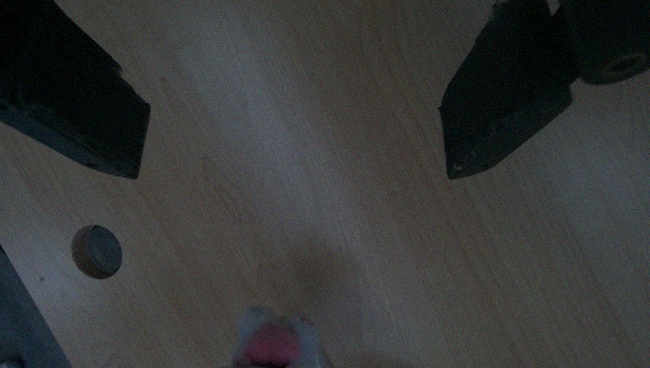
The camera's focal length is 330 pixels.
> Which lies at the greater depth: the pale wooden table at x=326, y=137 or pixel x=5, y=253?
pixel x=5, y=253
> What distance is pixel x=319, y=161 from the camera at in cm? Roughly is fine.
26 centimetres
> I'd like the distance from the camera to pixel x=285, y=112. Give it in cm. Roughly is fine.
26 centimetres
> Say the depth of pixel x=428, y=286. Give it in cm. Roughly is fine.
26 centimetres
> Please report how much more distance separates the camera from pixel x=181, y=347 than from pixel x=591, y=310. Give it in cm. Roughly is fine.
5 centimetres
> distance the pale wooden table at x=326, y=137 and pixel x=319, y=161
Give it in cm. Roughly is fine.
2 centimetres
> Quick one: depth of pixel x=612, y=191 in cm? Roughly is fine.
24 centimetres
